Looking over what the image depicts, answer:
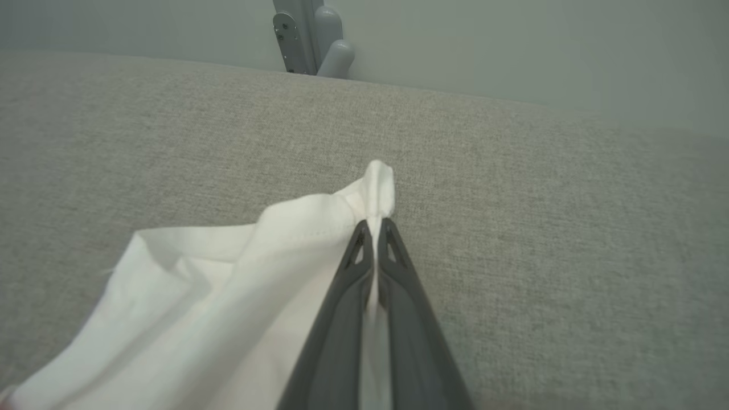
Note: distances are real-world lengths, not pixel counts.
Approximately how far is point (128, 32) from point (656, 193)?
61.9 centimetres

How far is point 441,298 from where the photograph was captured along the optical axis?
0.114m

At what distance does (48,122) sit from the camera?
155 mm

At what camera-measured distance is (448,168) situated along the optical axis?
15.0cm

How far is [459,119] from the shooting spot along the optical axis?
17.2 centimetres

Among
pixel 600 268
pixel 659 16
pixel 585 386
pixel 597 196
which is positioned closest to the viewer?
pixel 585 386

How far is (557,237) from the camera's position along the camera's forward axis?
13.0 centimetres

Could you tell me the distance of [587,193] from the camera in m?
0.145

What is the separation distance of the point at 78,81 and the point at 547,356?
1.004 ft

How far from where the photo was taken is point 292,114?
0.168m

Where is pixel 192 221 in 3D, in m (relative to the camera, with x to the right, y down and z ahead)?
(-0.077, 0.008, 0.125)

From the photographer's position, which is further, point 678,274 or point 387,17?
point 387,17

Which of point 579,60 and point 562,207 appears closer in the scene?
point 562,207

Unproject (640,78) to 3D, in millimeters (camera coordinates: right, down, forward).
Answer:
(324, -148, 315)

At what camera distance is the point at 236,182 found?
13.8 centimetres

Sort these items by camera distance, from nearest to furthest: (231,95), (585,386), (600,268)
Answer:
(585,386) < (600,268) < (231,95)

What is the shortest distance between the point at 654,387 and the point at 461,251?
8.8 centimetres

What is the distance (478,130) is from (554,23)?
0.822 feet

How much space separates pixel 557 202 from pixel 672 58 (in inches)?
13.93

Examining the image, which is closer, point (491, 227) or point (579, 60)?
point (491, 227)

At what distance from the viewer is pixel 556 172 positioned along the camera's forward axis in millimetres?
152

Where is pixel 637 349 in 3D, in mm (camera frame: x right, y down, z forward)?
(110, 59, 108)

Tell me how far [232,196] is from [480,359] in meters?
0.126
